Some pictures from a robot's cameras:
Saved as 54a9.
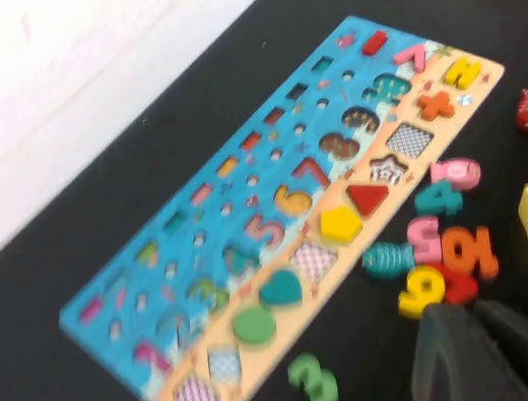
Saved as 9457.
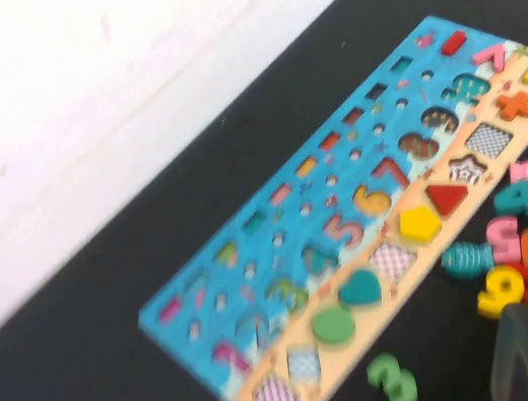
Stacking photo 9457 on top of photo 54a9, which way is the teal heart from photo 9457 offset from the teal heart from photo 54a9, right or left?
right
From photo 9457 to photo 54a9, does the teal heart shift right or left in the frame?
left
